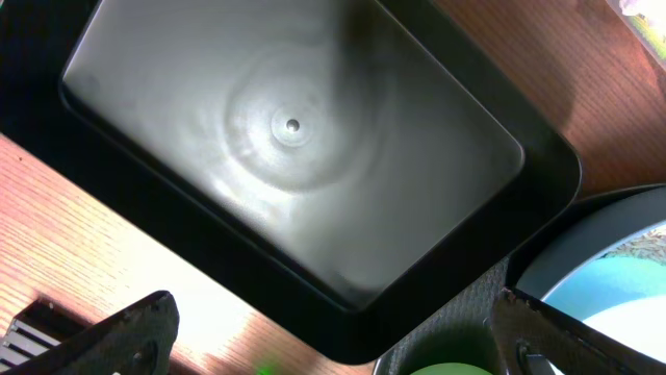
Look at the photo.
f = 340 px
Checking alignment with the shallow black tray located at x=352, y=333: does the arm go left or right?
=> Going by the photo, right.
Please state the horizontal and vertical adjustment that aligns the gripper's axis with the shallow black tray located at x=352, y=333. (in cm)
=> Shift 1.2 cm to the right and 12.4 cm down.
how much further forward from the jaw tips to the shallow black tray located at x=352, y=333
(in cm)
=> About 9.8 cm along the axis.
